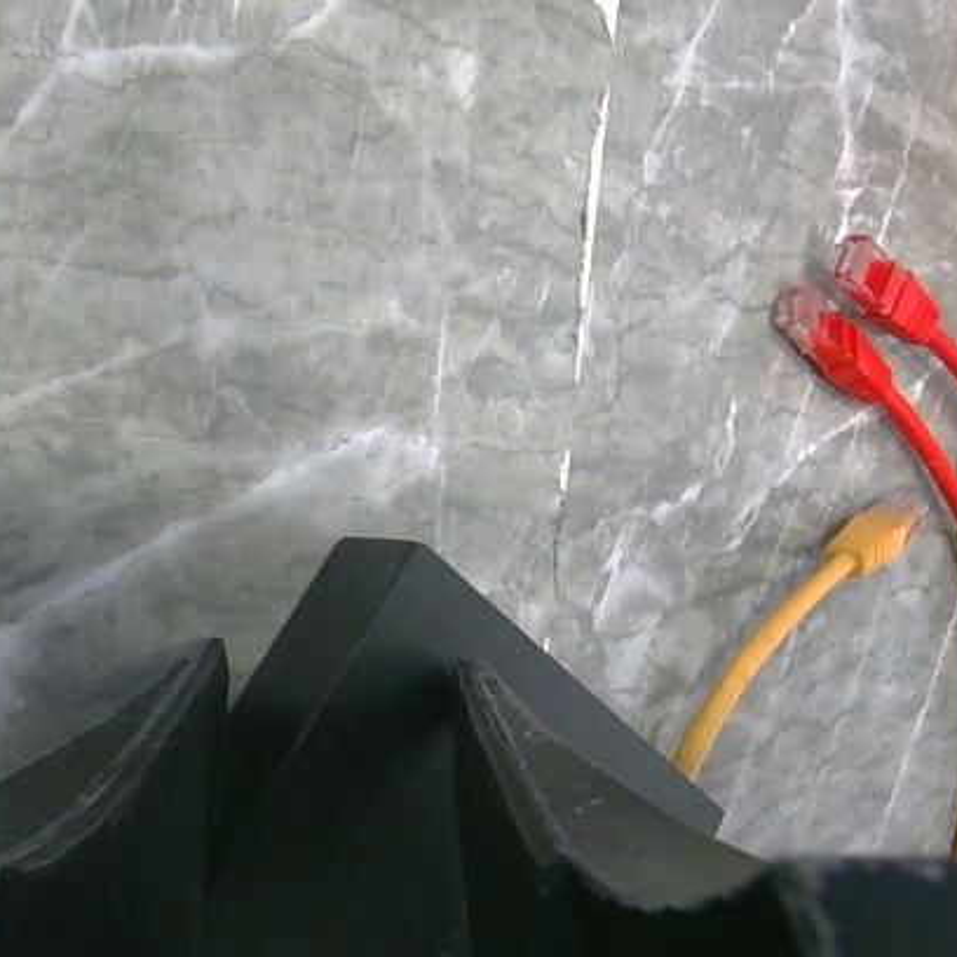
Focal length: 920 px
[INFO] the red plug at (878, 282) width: 0.017 metres
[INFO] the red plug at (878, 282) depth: 0.241 metres
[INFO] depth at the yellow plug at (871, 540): 0.242 metres
